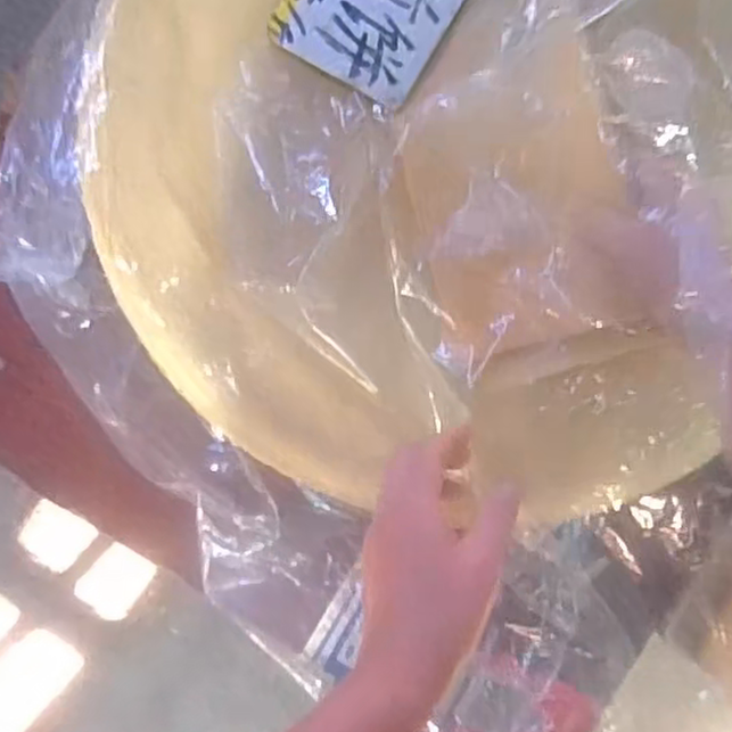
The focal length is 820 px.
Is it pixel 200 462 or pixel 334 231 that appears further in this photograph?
pixel 200 462

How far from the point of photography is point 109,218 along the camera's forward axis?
1.890 ft

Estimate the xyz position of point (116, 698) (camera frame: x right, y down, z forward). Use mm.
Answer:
(-434, 580, 1462)

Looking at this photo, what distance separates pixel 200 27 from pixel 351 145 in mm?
144

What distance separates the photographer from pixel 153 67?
0.574m

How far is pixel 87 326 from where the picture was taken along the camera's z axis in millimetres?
627

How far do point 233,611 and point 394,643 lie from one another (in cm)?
18.4

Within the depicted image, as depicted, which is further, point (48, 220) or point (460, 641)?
point (48, 220)

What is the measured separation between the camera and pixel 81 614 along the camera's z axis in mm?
1452

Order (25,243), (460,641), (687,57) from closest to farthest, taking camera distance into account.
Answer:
(460,641), (687,57), (25,243)

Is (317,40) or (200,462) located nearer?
(317,40)

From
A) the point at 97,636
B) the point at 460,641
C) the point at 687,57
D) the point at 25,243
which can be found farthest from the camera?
the point at 97,636

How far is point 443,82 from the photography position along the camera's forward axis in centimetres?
55.7

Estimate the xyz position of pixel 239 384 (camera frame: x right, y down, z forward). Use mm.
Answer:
(-88, 12, 577)

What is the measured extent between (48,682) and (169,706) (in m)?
0.219

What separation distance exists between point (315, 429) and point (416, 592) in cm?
16.0

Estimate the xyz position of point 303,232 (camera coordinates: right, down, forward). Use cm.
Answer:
(-4.2, -8.9, 55.3)

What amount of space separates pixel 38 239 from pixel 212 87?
16.5 cm

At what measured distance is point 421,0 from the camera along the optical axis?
0.575 m

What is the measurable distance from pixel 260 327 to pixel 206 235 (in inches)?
3.00

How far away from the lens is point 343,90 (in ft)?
1.890

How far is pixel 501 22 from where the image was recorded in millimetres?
565

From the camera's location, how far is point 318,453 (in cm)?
57.1
